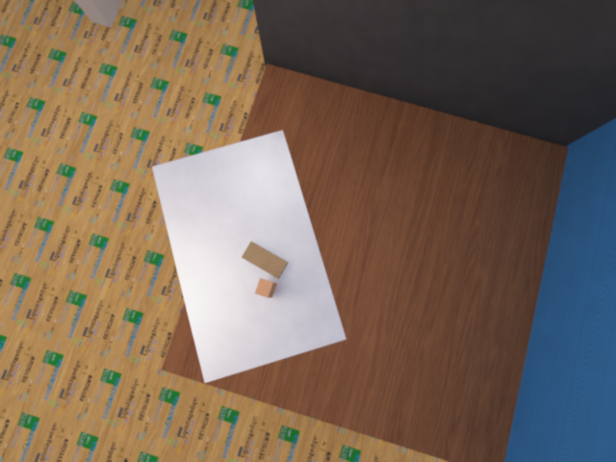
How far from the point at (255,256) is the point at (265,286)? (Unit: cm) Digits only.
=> 11.8
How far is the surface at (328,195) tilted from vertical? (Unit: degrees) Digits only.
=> 90
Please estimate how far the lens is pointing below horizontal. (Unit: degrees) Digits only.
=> 81
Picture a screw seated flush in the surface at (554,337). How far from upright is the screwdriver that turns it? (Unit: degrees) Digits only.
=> 90
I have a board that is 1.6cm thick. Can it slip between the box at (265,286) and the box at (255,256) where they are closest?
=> no
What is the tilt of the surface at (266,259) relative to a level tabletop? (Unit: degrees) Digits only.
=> 0
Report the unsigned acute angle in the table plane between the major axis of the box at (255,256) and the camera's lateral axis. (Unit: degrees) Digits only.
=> 30
